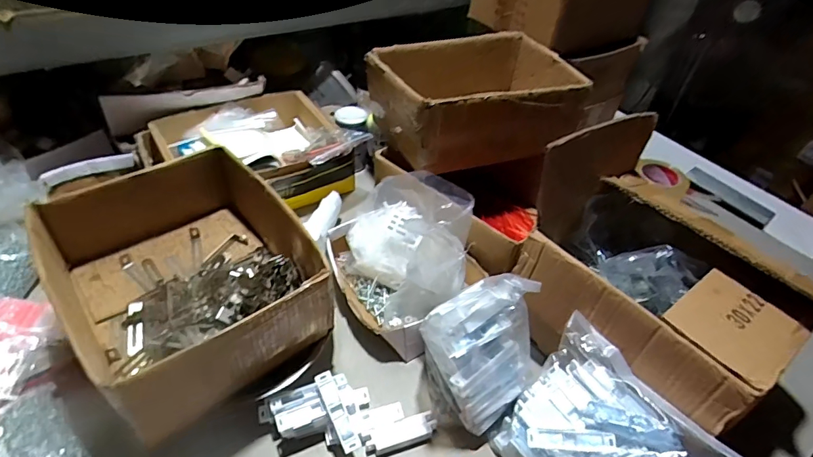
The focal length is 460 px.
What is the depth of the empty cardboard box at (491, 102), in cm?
82.4
